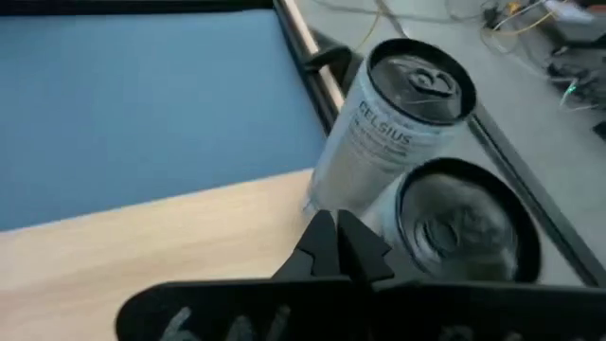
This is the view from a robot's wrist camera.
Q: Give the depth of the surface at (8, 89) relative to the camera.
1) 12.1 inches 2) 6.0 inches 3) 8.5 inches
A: 1)
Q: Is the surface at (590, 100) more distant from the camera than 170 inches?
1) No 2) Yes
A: 1)
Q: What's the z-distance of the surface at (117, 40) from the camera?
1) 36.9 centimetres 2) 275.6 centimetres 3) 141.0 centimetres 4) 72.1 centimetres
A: 1)
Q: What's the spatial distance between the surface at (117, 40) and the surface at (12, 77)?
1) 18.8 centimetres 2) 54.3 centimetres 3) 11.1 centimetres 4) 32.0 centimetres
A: 3)
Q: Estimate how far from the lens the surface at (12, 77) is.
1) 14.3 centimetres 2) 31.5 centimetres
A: 2)
